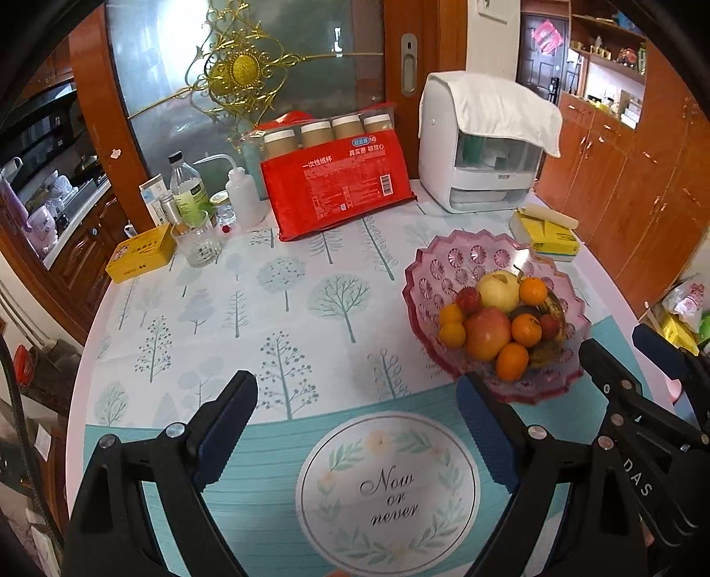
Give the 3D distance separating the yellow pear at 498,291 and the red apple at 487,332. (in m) About 0.073m
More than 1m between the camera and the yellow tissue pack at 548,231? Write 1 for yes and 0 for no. 0
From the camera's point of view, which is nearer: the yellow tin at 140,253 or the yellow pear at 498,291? The yellow pear
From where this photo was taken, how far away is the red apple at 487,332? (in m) About 0.293m
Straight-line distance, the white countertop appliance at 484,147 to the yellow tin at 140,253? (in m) About 0.737m
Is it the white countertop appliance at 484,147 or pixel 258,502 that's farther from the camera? The white countertop appliance at 484,147
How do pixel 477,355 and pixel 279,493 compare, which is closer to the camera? Pixel 279,493
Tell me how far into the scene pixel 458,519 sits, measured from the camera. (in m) About 0.212m
